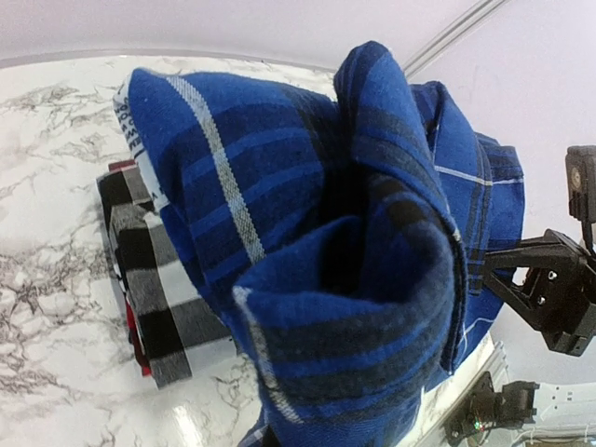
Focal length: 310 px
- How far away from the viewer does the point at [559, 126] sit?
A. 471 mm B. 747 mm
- A
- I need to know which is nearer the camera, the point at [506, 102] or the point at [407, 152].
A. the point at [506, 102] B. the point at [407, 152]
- B
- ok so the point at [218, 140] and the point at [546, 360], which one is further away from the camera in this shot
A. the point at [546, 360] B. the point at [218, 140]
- A
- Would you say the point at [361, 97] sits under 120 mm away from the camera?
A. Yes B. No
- A
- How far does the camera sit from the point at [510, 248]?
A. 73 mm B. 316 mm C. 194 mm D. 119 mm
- C
